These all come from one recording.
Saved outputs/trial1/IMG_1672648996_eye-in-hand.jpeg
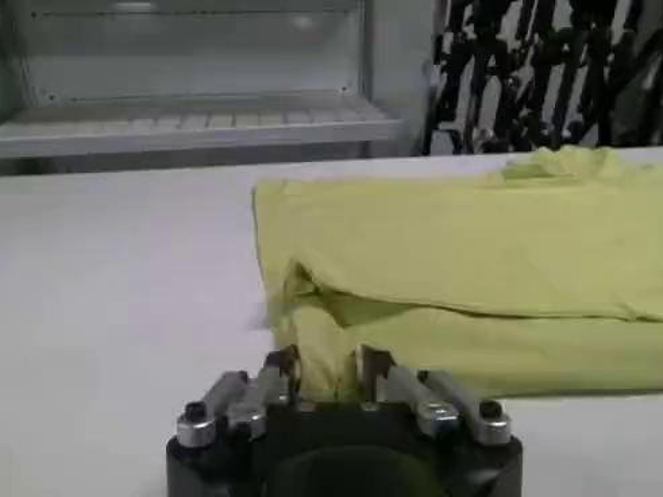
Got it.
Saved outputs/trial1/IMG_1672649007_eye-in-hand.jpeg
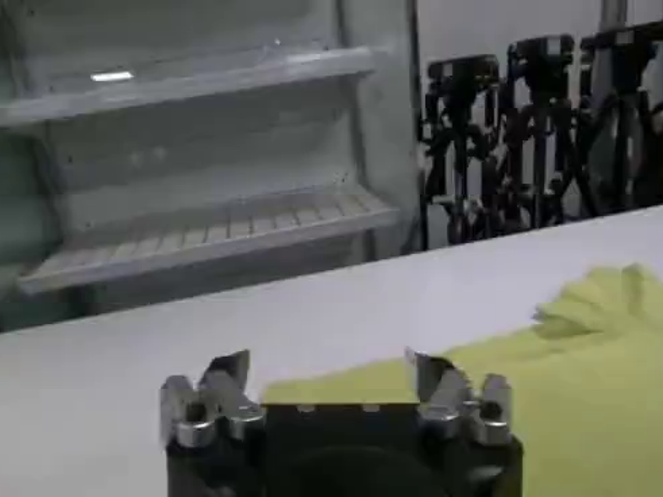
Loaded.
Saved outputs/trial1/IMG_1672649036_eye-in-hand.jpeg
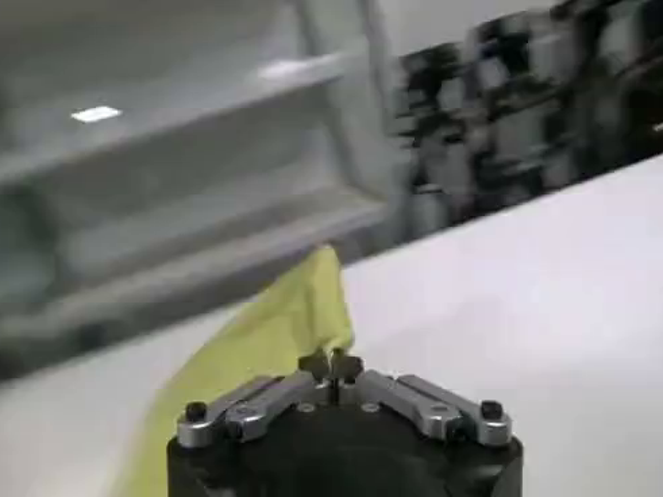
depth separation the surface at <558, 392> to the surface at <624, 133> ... 102.9cm
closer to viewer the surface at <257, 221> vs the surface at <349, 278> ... the surface at <349, 278>
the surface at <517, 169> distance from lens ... 135.0cm
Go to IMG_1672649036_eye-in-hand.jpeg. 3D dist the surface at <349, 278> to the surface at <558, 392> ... 32.8cm
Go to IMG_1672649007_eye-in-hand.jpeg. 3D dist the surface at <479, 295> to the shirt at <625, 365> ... 16.7cm
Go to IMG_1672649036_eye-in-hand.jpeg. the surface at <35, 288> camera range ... 122.6cm
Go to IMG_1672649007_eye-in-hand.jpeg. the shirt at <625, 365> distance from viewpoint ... 36.5cm
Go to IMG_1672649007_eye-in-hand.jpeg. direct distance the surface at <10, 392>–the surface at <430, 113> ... 124.8cm
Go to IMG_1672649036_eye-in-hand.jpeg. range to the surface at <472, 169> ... 124.4cm
